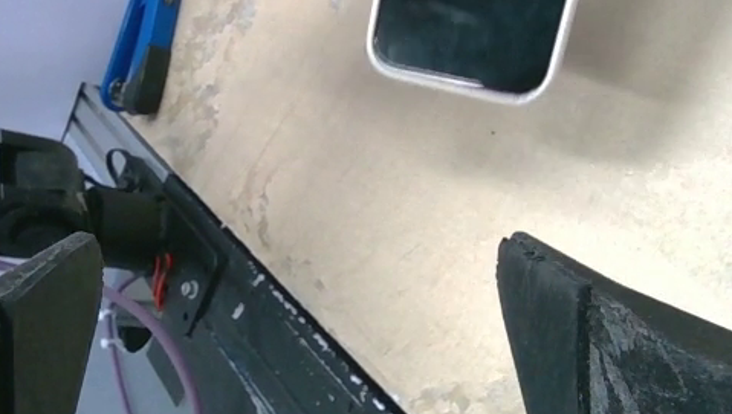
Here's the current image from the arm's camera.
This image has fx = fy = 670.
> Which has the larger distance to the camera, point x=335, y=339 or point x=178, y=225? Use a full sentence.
Looking at point x=335, y=339 and point x=178, y=225, the one further back is point x=178, y=225.
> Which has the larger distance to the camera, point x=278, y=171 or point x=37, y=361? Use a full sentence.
Looking at point x=278, y=171 and point x=37, y=361, the one further back is point x=278, y=171.
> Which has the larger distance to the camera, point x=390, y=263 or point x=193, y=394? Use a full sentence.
Looking at point x=390, y=263 and point x=193, y=394, the one further back is point x=193, y=394.
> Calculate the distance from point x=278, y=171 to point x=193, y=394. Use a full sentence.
Point x=193, y=394 lies at a distance from point x=278, y=171 of about 0.172 m.
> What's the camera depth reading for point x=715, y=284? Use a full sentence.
The range from the camera to point x=715, y=284 is 0.254 m.
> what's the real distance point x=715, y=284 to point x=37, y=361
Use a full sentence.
A straight line from point x=715, y=284 to point x=37, y=361 would be 0.233 m long.
